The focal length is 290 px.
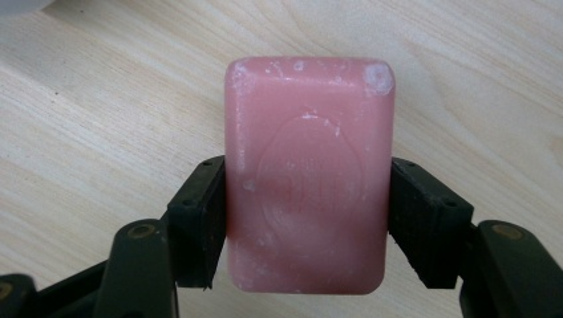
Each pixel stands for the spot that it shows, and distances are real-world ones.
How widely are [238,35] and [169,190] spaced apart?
0.09 metres

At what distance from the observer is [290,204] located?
0.08 m

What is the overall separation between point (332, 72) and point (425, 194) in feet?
0.13

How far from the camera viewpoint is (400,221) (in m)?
0.08

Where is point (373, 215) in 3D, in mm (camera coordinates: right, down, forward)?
(27, 16, 84)

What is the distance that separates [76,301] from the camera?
60 mm

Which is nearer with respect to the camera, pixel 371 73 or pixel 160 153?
pixel 371 73

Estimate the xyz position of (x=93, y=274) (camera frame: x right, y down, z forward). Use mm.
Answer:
(-41, 25, 63)

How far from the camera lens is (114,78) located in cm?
14.6

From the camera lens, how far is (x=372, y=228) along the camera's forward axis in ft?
0.28

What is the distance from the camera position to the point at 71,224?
16.2 cm

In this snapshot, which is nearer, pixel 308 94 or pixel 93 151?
pixel 308 94

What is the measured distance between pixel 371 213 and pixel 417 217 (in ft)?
0.04

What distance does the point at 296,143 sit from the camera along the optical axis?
0.08 m

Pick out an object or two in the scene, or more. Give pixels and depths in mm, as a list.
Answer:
- pink soap bar (308,175): 82 mm

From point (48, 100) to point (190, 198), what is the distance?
131 mm

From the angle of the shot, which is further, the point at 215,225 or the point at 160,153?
the point at 160,153

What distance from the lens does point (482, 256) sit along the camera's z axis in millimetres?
62
